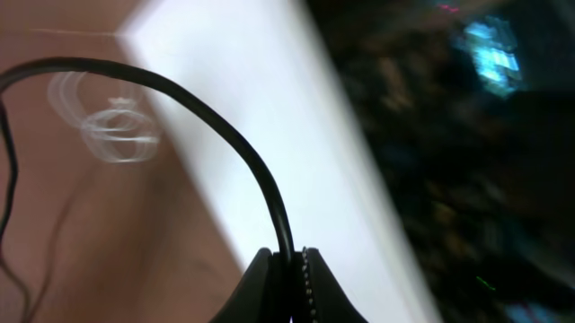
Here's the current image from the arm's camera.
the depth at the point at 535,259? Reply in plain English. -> In camera coordinates, the point at 535,259 has a depth of 1.78m.
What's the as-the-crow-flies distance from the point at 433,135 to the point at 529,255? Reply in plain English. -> Straight-line distance, the point at 433,135 to the point at 529,255: 0.95m.
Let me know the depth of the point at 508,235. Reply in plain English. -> Along the camera's viewing axis, the point at 508,235 is 1.80m out.
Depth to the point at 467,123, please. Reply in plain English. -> In this image, the depth of the point at 467,123 is roughly 1.68m.
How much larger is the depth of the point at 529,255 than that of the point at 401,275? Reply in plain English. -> The difference in camera distance, the point at 529,255 minus the point at 401,275, is 1.26m.
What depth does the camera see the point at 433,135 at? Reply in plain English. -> The depth of the point at 433,135 is 1.79m.
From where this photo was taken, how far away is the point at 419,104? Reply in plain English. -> The camera sees the point at 419,104 at a depth of 1.76m.
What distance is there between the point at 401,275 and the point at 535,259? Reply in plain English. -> The segment joining the point at 401,275 and the point at 535,259 has a length of 1.86m.
